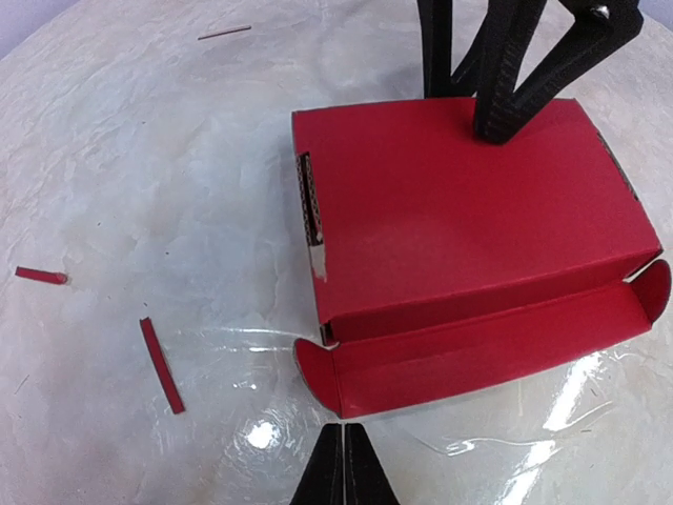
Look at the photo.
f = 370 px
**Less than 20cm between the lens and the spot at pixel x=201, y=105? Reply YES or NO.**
YES

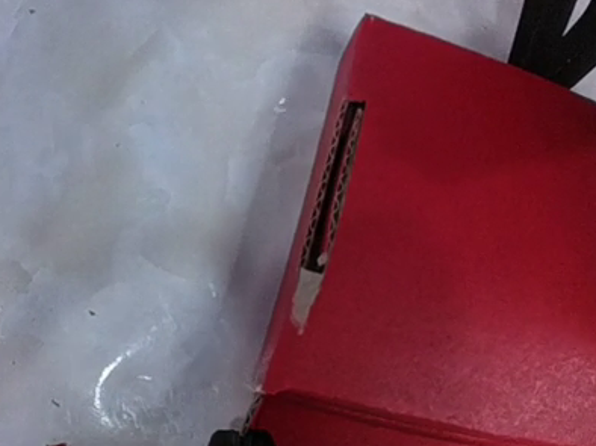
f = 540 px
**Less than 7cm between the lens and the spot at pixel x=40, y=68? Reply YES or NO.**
NO

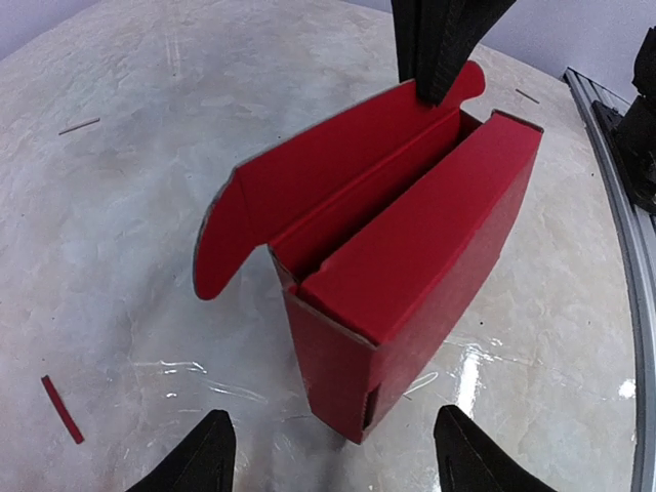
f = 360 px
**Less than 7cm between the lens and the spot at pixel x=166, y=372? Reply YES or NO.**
NO

